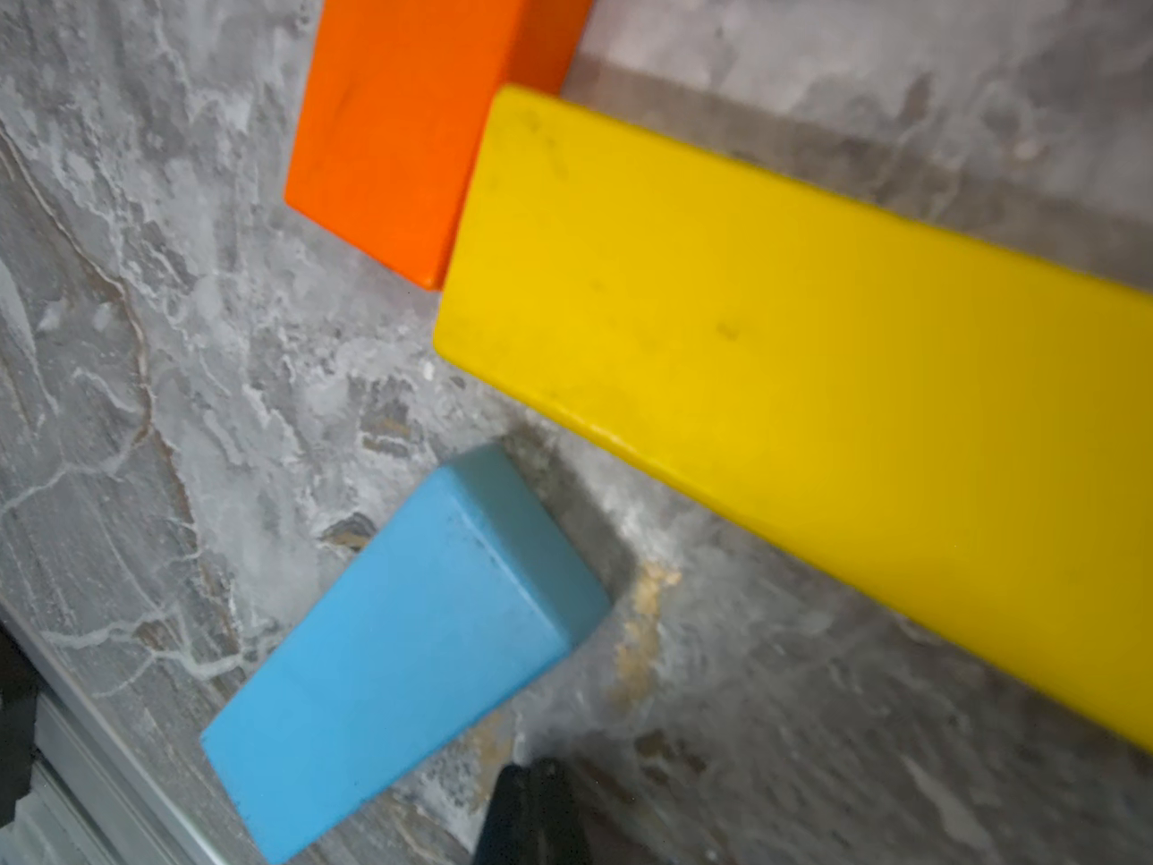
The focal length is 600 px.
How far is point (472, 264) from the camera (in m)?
0.069
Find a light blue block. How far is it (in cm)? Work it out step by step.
Pixel: (458, 606)
Opposite edges: (333, 586), (448, 741)
Size in the image = sqrt((448 - 333)^2 + (741 - 586)^2) = 193 px
Physical size ≈ 2.7 cm
Depth = focal length * physical size / size in the image = 600 * 2.7 / 193 = 8.4 cm
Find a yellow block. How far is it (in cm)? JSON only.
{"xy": [1126, 487], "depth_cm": 4.5}
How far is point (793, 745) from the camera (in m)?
0.076
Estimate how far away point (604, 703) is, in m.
0.089
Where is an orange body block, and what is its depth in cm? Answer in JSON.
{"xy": [453, 6], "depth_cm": 6.5}
